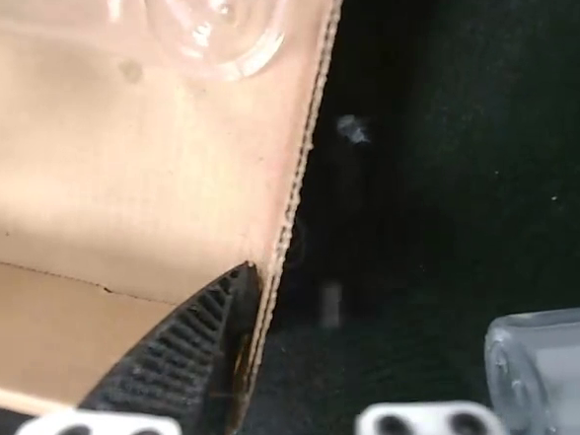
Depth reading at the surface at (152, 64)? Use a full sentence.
Judging by eye, the surface at (152, 64) is 13 centimeters from the camera.
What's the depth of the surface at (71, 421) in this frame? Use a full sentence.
The range from the camera to the surface at (71, 421) is 8 centimeters.
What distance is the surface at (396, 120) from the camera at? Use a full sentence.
The camera sees the surface at (396, 120) at a depth of 13 centimeters.
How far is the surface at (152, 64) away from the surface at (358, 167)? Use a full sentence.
Measured in 3D, the distance from the surface at (152, 64) to the surface at (358, 167) is 7 centimeters.
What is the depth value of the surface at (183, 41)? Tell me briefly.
The surface at (183, 41) is at a depth of 13 centimeters.
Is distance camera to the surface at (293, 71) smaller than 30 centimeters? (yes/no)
yes
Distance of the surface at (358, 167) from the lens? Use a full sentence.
The estimated depth of the surface at (358, 167) from the camera is 13 centimeters.
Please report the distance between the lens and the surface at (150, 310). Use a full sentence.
The image puts the surface at (150, 310) at a depth of 14 centimeters.
